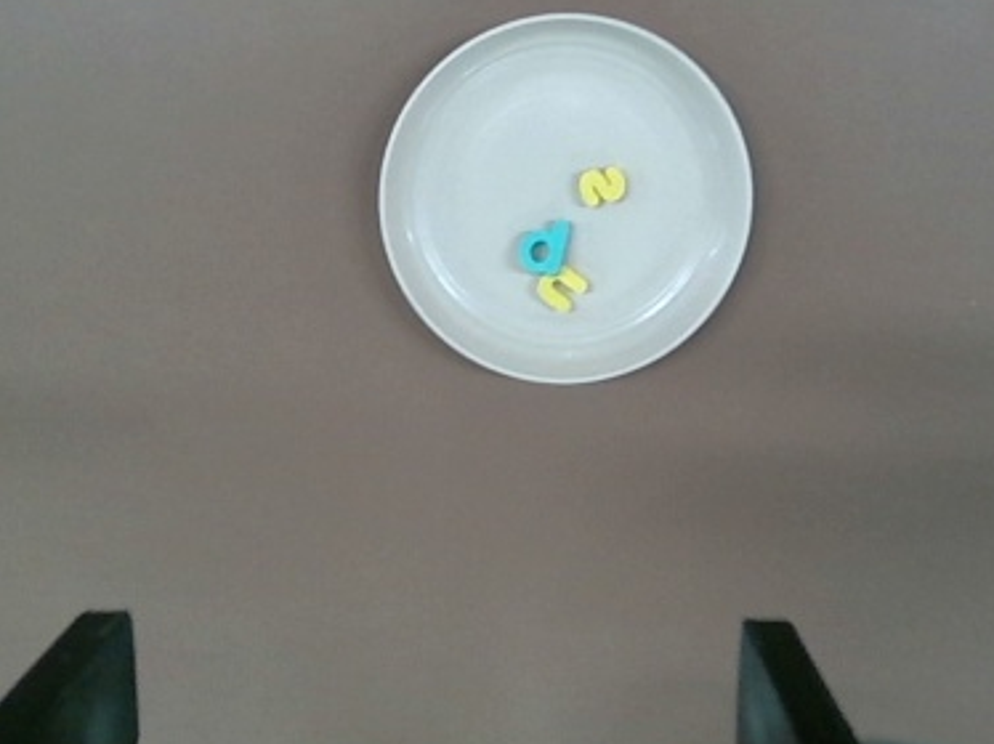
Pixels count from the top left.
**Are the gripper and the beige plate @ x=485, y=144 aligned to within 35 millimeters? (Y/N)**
N

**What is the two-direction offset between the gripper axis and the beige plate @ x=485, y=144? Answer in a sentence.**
Shift 1 millimeter left and 80 millimeters up.

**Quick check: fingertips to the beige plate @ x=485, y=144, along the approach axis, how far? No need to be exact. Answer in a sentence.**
That'd be 408 millimeters.

